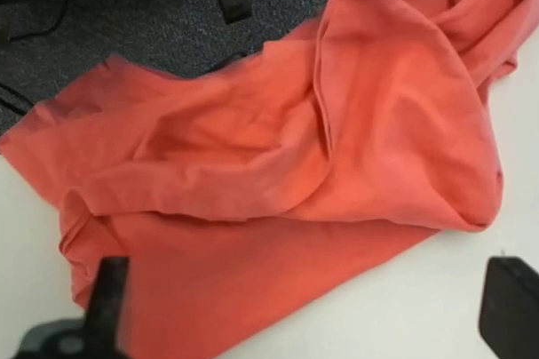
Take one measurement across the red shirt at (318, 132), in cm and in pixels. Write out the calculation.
True size ~ 38.3 cm
Edge pixels: (63, 255), (534, 30)
Size in the image = sqrt((534 - 63)**2 + (255 - 30)**2) = 522 px
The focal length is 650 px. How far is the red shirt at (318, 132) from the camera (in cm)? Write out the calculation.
Depth = focal length * true size / size in the image = 650 * 38.3 / 522 = 47.7 cm
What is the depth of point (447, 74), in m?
0.43
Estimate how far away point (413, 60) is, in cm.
44.2
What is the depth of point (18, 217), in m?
0.56
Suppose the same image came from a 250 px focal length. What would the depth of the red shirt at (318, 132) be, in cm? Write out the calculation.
Depth = focal length * true size / size in the image = 250 * 38.3 / 522 = 18.3 cm
